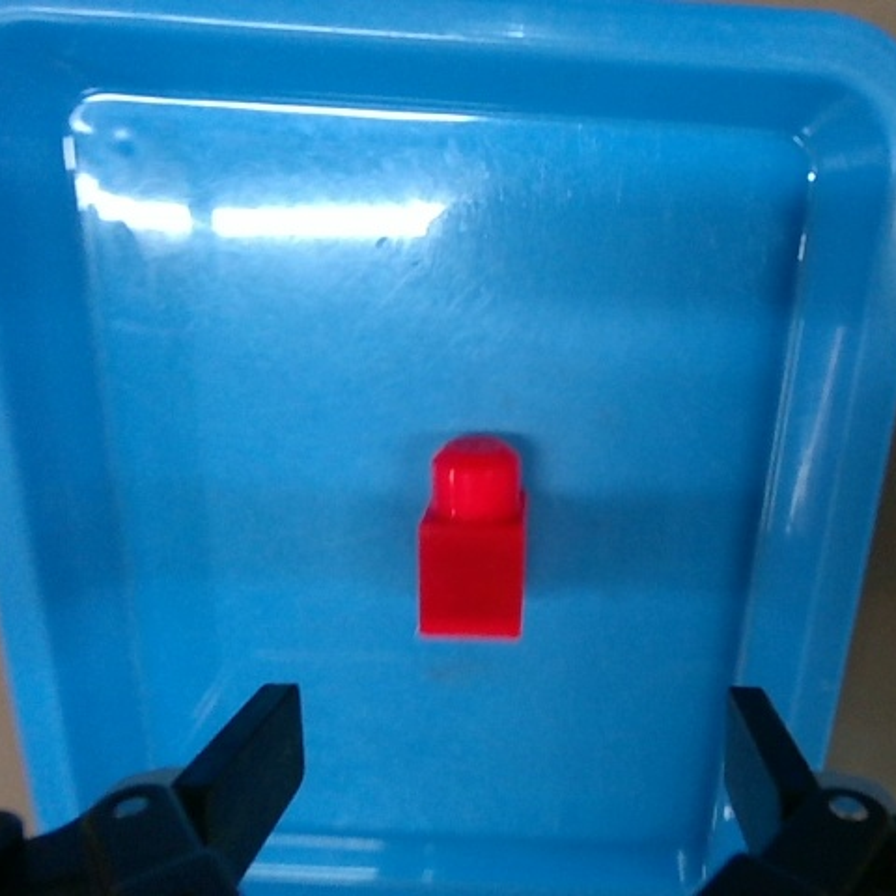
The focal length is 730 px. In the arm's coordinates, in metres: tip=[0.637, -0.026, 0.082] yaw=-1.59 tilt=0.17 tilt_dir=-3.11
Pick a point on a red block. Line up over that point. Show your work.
Red block: at (473, 542)
Going straight down, the gripper lands at: (522, 615)
Error right in the picture ≈ -0.013 m
Error up in the picture ≈ 0.024 m
Picture right, in the arm's axes = (cos(yaw), sin(yaw)) = (cos(-1.59), sin(-1.59)) = (-0.019, -1.000)
Picture up, in the arm's axes = (-sin(yaw), cos(yaw)) = (1.000, -0.019)
Move = error right * picture right + error up * picture up = -0.013 * (-0.019, -1.000) + 0.024 * (1.000, -0.019) = (0.024, 0.013) m
New position = tip + move = (0.637, -0.026) + (0.024, 0.013) = (0.661, -0.013) m
Distance to move = sqrt(0.024^2 + 0.013^2) = 0.027 m
Already lined up (within 0.02 m)? 0.027 >= 0.02, so no
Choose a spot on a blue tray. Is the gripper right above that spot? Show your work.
Blue tray: at (852, 374)
Going straight down, the gripper lands at: (522, 615)
Error right in the picture ≈ 0.096 m
Error up in the picture ≈ 0.070 m
Picture right, in the arm's axes = (cos(yaw), sin(yaw)) = (cos(-1.59), sin(-1.59)) = (-0.019, -1.000)
Picture up, in the arm's axes = (-sin(yaw), cos(yaw)) = (1.000, -0.019)
Move = error right * picture right + error up * picture up = 0.096 * (-0.019, -1.000) + 0.070 * (1.000, -0.019) = (0.068, -0.097) m
New position = tip + move = (0.637, -0.026) + (0.068, -0.097) = (0.705, -0.123) m
Distance to move = sqrt(0.068^2 + (-0.097)^2) = 0.118 m
Lined up (within 0.02 m)? 0.118 >= 0.02, so no
